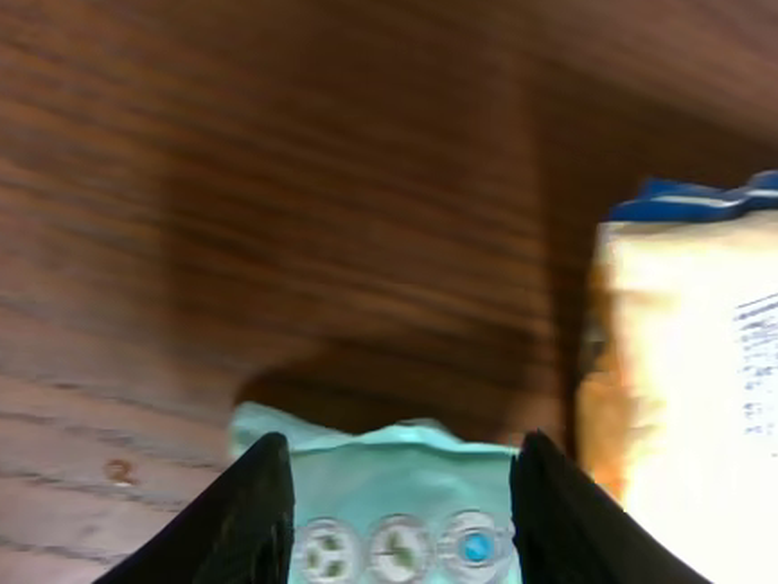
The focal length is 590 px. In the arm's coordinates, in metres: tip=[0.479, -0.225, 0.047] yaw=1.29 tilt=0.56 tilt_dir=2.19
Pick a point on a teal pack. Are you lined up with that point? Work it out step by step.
Teal pack: pixel (399, 487)
Spot straight below the gripper: (320, 393)
Offset right in the picture ≈ 0.012 m
Offset up in the picture ≈ -0.015 m
Picture right, in the arm's axes = (cos(yaw), sin(yaw)) = (cos(1.29), sin(1.29)) = (0.277, 0.961)
Picture up, in the arm's axes = (-sin(yaw), cos(yaw)) = (-0.961, 0.277)
Move = offset right · picture right + offset up · picture up = 0.012 · (0.277, 0.961) + (-0.015) · (-0.961, 0.277) = (0.018, 0.007) m
Target = tip + move = (0.479, -0.225) + (0.018, 0.007) = (0.497, -0.218) m
Distance to move = √(0.018² + 0.007²) = 0.019 m
Lined up (within 0.02 m)? 0.019 < 0.02, so yes
